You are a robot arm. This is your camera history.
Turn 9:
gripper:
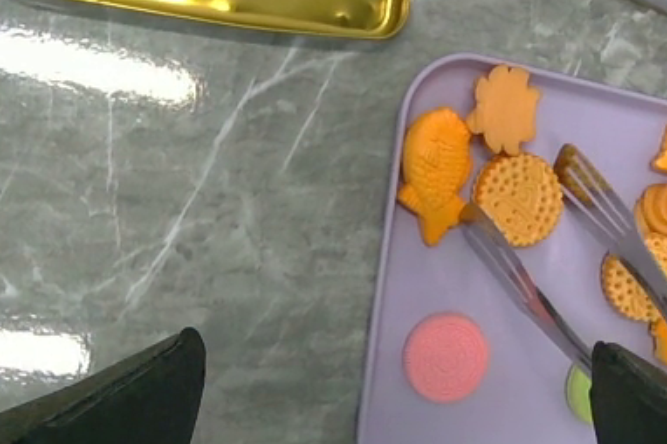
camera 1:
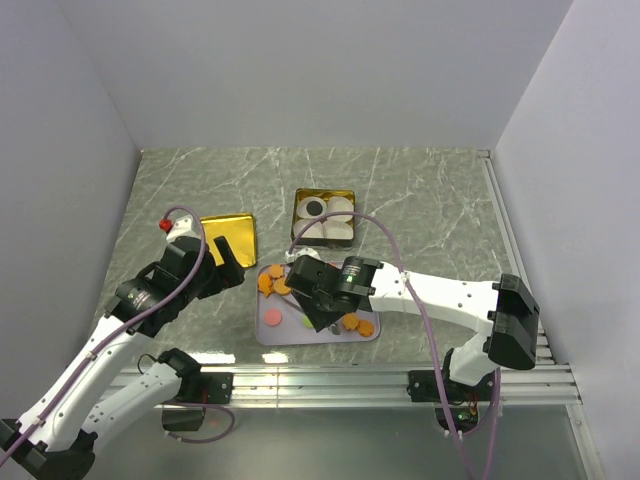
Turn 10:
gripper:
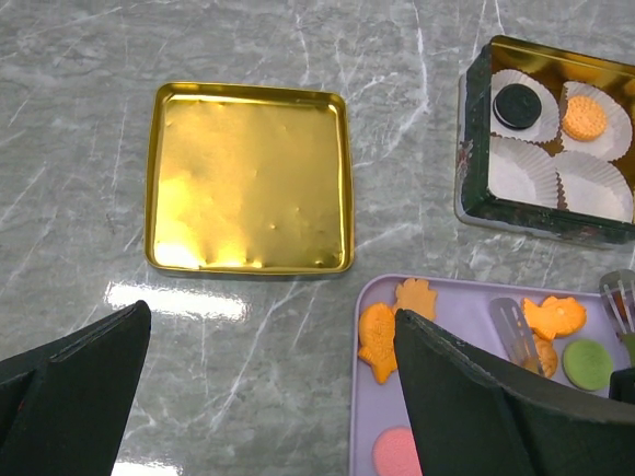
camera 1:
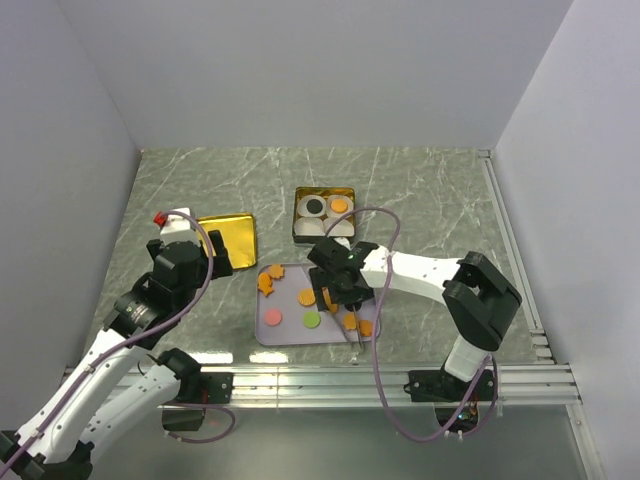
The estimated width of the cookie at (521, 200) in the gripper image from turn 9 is five centimetres.
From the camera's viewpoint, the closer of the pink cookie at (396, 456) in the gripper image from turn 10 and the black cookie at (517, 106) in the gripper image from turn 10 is the pink cookie.
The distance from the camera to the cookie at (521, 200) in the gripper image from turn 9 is thirty-four centimetres.
